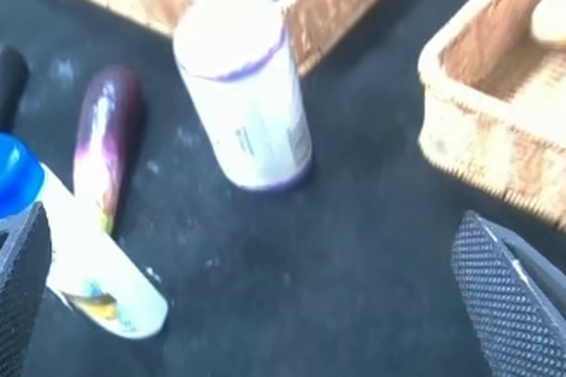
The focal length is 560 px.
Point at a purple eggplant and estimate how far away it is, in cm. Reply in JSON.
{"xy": [112, 111], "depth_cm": 42.8}
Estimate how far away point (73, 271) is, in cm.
28.8
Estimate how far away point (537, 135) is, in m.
0.271
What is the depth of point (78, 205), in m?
0.276
